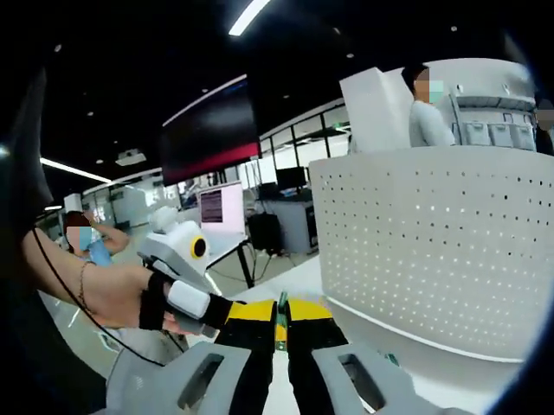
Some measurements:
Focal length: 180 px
Is the spot at pixel (274, 144) or the spot at pixel (326, 120) the nearer one? the spot at pixel (326, 120)
Where along the depth axis is the spot at pixel (305, 130), counting from the camera? 4.23 metres
What is the depth value of the spot at pixel (335, 111)? 3.36 metres
Please tell me the depth of the spot at pixel (166, 168) as seen from the camera. 0.79 metres
Distance between the spot at pixel (166, 168) and the spot at pixel (268, 309) please 0.95 metres
Guess how far the spot at pixel (208, 109) is from the lens. 0.62 metres
So how far away from us is the spot at pixel (268, 309) in this picture? 0.09 metres
Let me check the distance from the spot at pixel (305, 130) to the spot at pixel (335, 111). 1.04 metres
